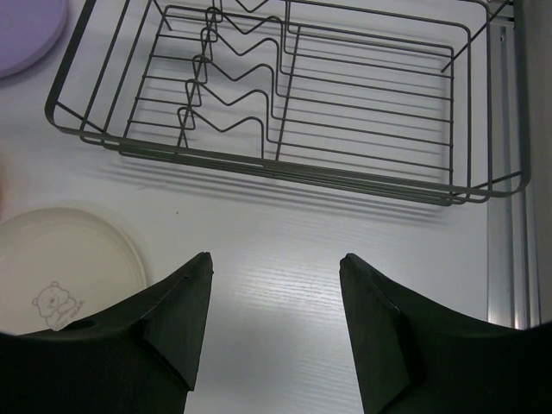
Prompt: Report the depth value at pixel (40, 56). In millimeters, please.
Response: The camera is 413 mm from pixel (40, 56).

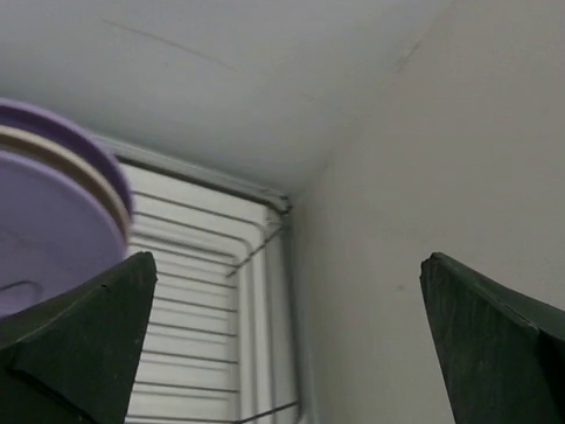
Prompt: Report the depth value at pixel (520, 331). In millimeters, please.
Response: The camera is 86 mm from pixel (520, 331).

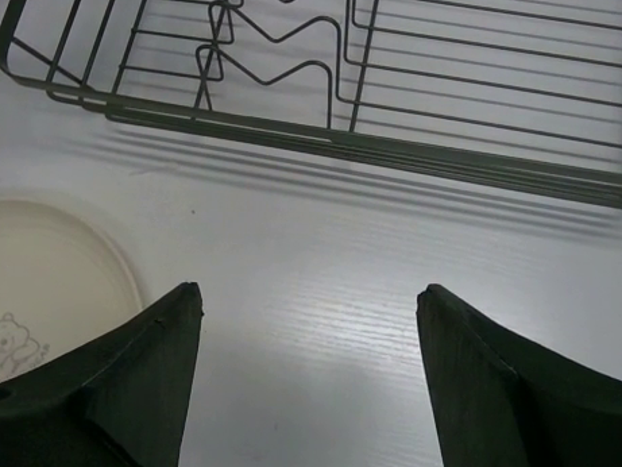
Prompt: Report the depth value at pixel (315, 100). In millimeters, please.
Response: The camera is 382 mm from pixel (315, 100).

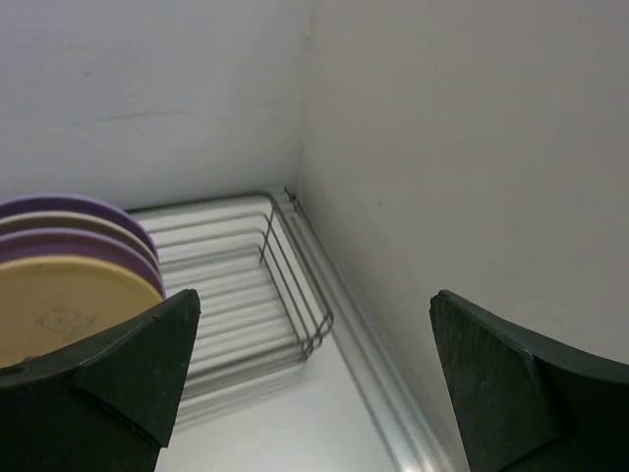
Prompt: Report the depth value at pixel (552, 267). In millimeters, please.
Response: The camera is 317 mm from pixel (552, 267).

